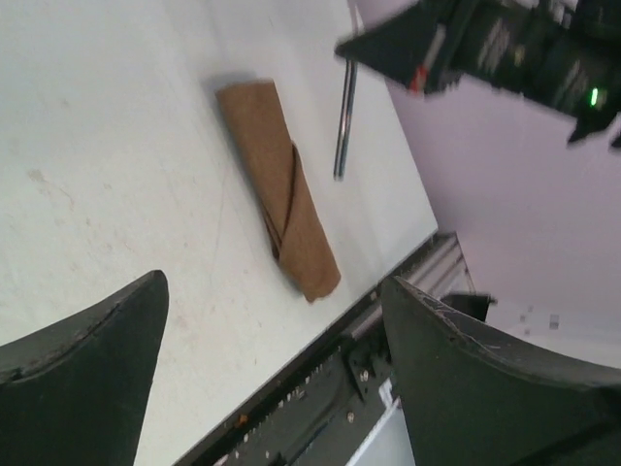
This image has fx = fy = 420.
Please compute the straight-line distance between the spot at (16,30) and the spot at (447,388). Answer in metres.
I'd say 0.404 metres.

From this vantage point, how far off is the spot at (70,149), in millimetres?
Maybe 334 millimetres.

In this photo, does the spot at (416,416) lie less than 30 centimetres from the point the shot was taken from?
yes

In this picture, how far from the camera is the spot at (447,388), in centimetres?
That's 9.4 centimetres.

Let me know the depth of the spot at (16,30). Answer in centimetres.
About 31.9 centimetres.

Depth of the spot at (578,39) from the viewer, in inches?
11.0 inches from the camera.

